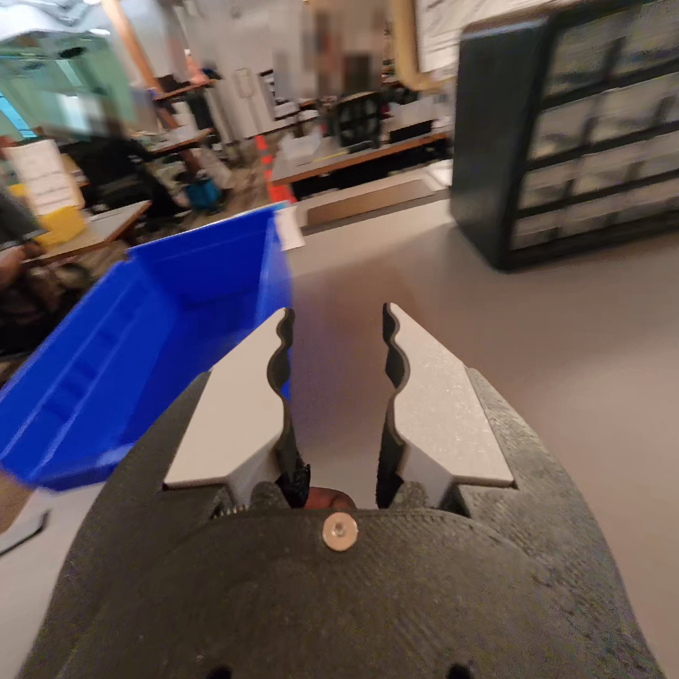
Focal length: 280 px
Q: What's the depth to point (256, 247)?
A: around 0.407 m
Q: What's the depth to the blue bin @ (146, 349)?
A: around 0.368 m
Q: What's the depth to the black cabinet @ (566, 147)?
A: around 0.260 m
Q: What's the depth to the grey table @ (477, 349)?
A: around 0.274 m
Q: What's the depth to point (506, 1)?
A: around 0.454 m
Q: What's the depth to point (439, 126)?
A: around 1.557 m
